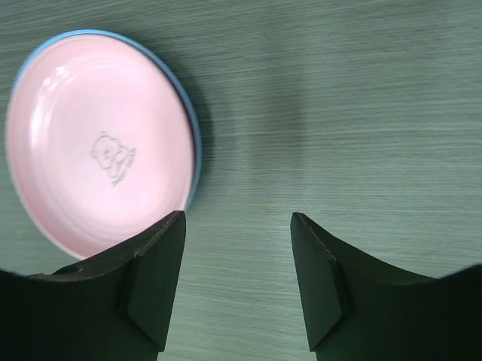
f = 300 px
Input: Is the light blue plate at (x=196, y=142) sitting left or right of the fingertips?
Output: Easy: left.
Input: How far is the pink plate at (x=98, y=143) laterally from where the fingertips are?
Output: I'd say 13.2 cm to the left.
Input: Forward distance along the gripper's pointing direction, fingertips to the light blue plate at (x=196, y=142)?
Output: 9.1 cm.
Input: In the approach direction, what's the distance between the fingertips and the pink plate at (x=98, y=143)?
Output: 12.0 cm in the pointing direction.
